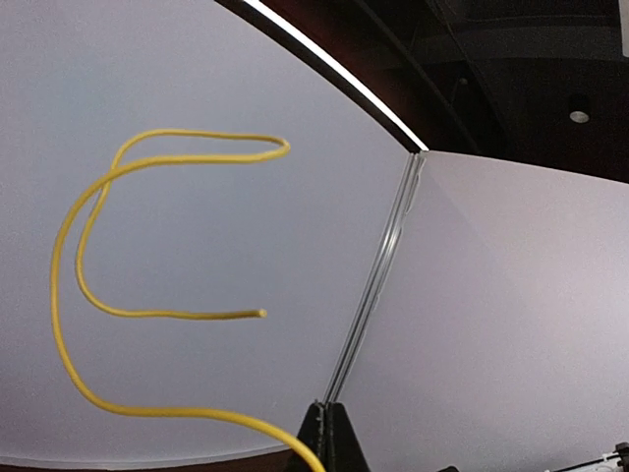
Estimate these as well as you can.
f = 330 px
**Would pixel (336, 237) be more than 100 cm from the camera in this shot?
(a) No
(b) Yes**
a

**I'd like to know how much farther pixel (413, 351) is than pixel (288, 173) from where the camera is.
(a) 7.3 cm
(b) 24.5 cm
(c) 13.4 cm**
c

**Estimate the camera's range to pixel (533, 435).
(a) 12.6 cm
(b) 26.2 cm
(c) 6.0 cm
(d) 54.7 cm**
d

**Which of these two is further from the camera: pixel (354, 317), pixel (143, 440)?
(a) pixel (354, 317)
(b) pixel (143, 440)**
a

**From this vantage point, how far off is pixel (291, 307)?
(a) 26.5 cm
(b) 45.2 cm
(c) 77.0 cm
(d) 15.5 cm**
c

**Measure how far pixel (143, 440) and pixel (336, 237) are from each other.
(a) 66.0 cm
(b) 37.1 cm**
a

